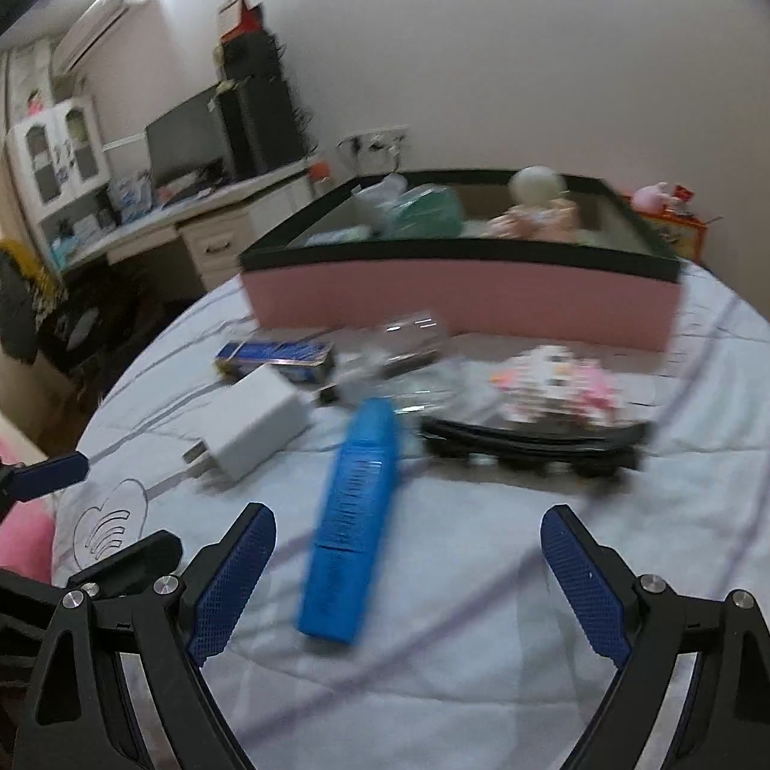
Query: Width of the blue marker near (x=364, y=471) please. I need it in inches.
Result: 0.8in or so.
